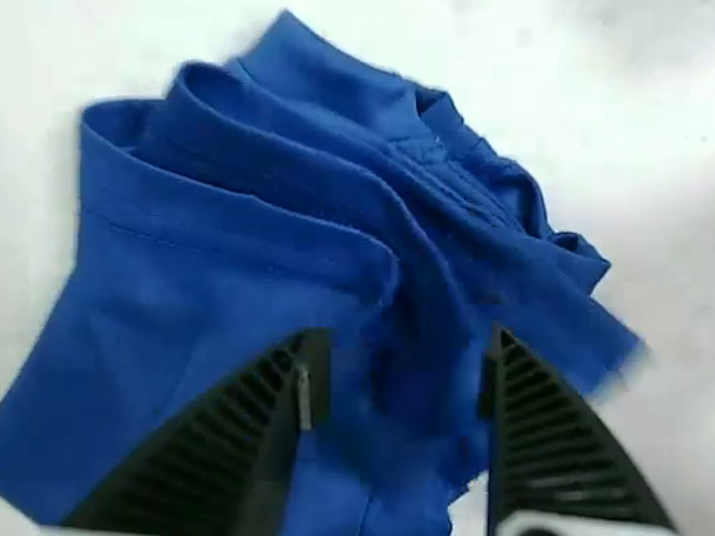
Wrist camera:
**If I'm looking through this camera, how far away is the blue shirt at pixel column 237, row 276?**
About 18.1 centimeters

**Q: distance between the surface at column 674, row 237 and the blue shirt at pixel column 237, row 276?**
About 13.3 centimeters

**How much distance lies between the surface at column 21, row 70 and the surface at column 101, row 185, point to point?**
About 4.7 centimeters

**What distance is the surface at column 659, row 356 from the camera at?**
About 19.9 centimeters

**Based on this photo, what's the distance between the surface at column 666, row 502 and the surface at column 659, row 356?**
About 5.2 centimeters

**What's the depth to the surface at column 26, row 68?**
About 19.1 centimeters

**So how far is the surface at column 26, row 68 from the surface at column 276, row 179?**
About 8.9 centimeters

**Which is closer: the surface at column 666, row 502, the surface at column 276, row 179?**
The surface at column 276, row 179

